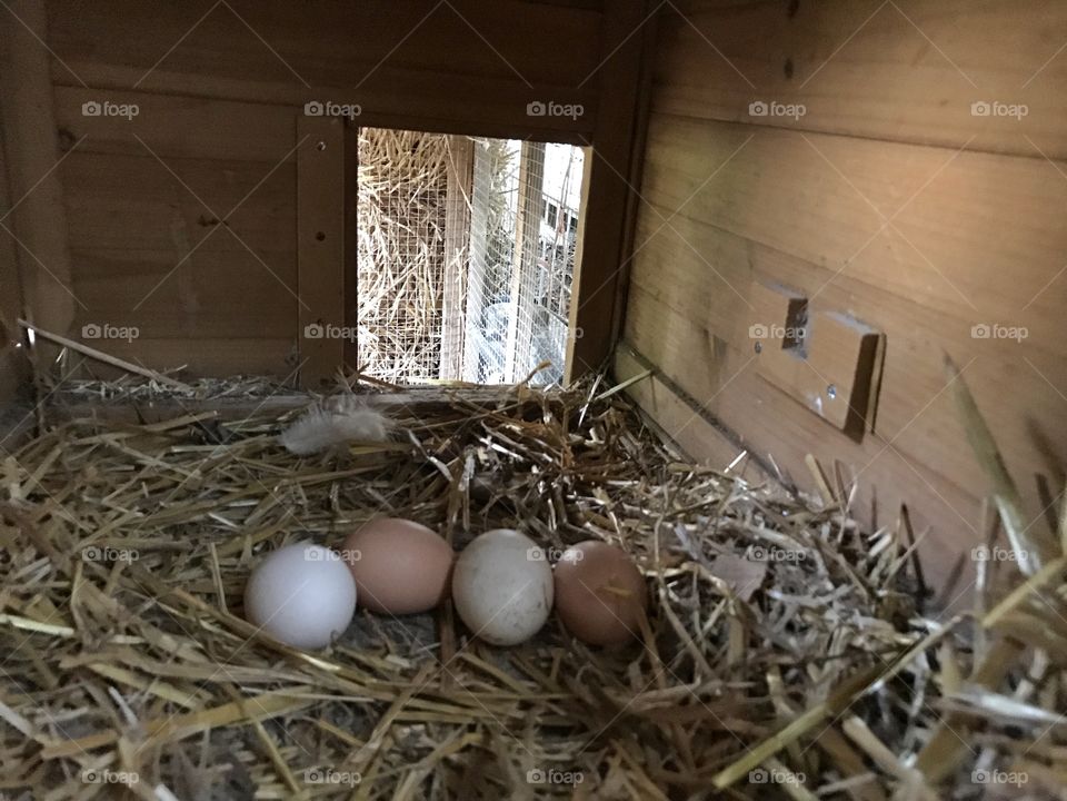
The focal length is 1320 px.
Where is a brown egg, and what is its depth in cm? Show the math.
Pixel: (398, 565)
Opposite edges: (343, 544), (448, 585)
Apparent size = sqrt((448 - 343)^2 + (585 - 544)^2) = 113 px
True size: about 5.7 cm
Distance = focal length * true size / apparent size = 1320 * 5.7 / 113 = 66.6 cm
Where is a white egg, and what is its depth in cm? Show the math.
Pixel: (502, 587)
Opposite edges: (497, 528), (509, 644)
Apparent size = sqrt((509 - 497)^2 + (644 - 528)^2) = 117 px
True size: about 5.7 cm
Distance = focal length * true size / apparent size = 1320 * 5.7 / 117 = 64.3 cm
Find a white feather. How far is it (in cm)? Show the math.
Pixel: (335, 428)
Opposite edges: (278, 438), (387, 418)
Apparent size = sqrt((387 - 278)^2 + (438 - 418)^2) = 111 px
True size: about 6.7 cm
Distance = focal length * true size / apparent size = 1320 * 6.7 / 111 = 79.7 cm
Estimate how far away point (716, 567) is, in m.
0.662
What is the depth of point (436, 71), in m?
0.837
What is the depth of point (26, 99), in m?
0.782
